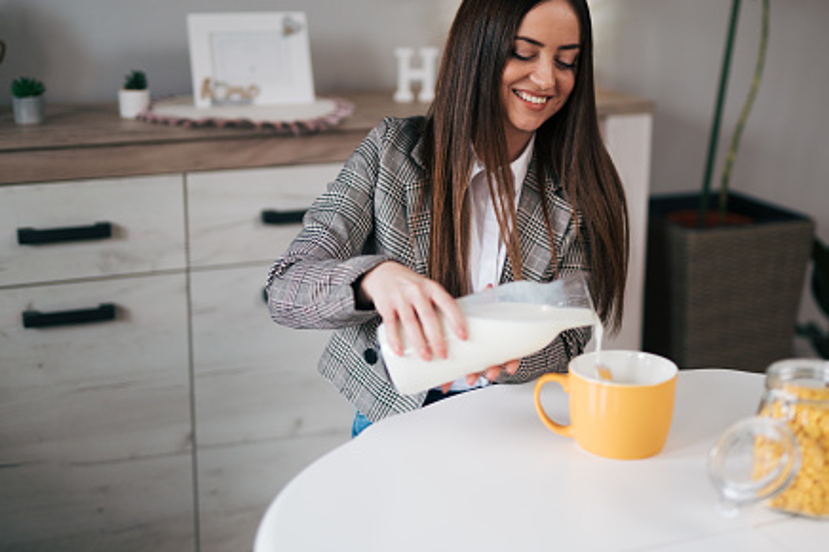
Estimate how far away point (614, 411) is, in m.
0.993
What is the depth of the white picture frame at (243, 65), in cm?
219.7
